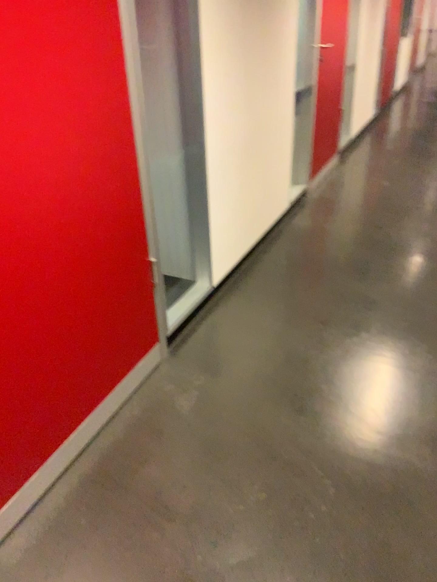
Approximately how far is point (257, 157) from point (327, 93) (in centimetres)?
170

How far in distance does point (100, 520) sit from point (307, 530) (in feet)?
2.02

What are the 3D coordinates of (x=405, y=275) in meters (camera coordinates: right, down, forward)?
(1.05, -0.05, 2.71)

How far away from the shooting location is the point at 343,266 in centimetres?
283

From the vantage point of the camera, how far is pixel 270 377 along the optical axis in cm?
200

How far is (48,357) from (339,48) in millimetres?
3518

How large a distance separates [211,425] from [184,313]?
66 cm

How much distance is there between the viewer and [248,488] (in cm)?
154

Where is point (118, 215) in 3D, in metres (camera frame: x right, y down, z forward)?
(-0.34, -0.23, 1.65)

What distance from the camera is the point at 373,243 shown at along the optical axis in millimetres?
3088

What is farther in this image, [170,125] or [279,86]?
[279,86]

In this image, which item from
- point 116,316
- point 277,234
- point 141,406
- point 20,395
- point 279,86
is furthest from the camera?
point 277,234

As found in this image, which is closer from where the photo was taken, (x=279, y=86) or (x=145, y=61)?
(x=145, y=61)

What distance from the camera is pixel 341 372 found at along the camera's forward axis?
6.57 ft

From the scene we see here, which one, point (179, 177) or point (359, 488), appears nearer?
point (359, 488)

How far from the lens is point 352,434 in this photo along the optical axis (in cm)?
172

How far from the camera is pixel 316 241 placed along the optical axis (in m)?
3.15

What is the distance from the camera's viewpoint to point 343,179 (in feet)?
14.2

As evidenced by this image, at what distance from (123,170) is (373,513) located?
52.5 inches

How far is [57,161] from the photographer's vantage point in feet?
4.37

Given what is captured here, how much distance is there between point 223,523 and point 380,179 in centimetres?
352

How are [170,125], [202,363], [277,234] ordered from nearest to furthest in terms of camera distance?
[202,363] < [170,125] < [277,234]

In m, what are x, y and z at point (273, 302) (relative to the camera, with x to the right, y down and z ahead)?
(0.29, 0.09, 2.52)
